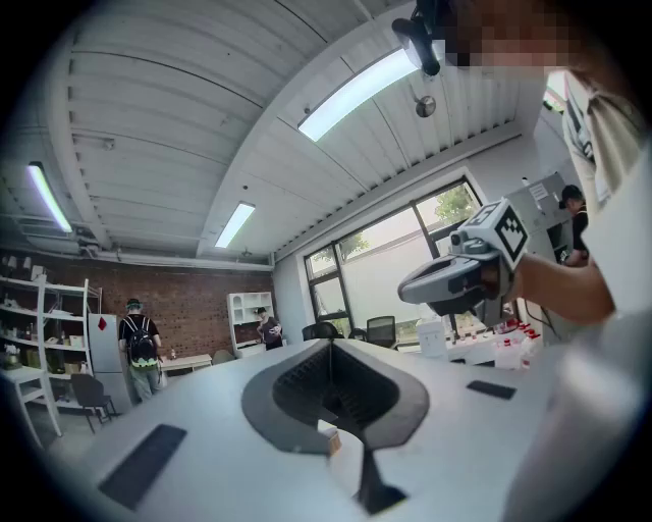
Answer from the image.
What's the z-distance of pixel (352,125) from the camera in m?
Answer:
That's 1.24 m.
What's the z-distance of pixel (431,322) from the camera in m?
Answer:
That's 1.54 m.
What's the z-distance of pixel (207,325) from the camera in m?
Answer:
That's 2.57 m.
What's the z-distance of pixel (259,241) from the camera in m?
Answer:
That's 3.17 m.
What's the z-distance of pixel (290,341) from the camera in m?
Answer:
That's 3.55 m.
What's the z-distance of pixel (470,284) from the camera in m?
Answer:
That's 0.16 m.
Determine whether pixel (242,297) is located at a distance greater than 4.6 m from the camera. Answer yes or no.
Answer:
no
